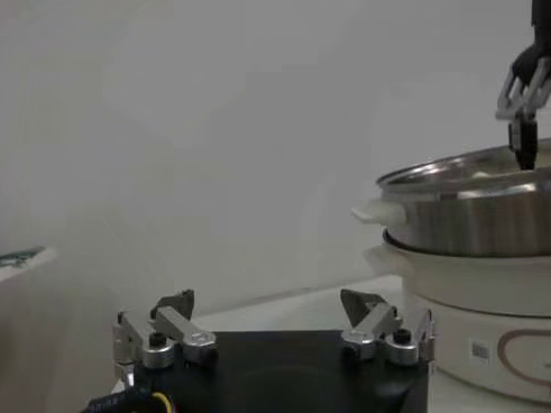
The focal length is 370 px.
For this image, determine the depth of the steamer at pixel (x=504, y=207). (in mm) 316 mm from the camera.
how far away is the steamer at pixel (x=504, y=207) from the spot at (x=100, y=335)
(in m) Around 0.773 m.
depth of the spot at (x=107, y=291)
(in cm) It's roughly 75.1 cm from the lens.
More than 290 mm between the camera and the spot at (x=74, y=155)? yes
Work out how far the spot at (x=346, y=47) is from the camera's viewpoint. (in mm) That's 706 mm.
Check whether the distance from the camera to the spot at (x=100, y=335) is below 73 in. yes
